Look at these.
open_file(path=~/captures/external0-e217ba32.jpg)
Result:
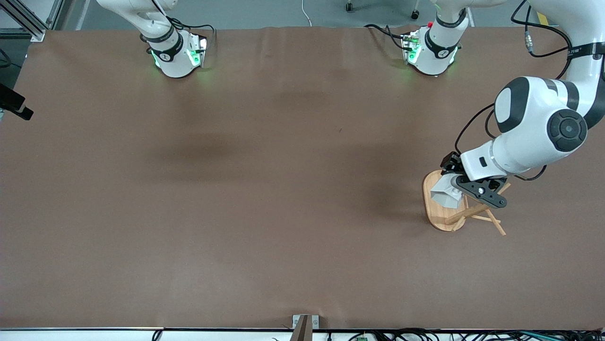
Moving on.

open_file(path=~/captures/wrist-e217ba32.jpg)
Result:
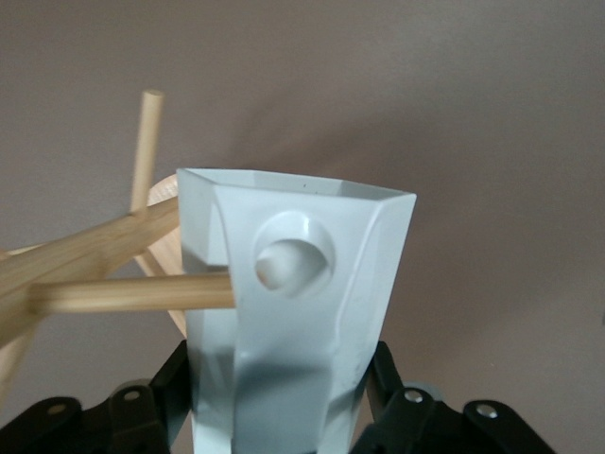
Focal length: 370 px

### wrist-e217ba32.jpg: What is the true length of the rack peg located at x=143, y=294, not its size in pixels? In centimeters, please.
6

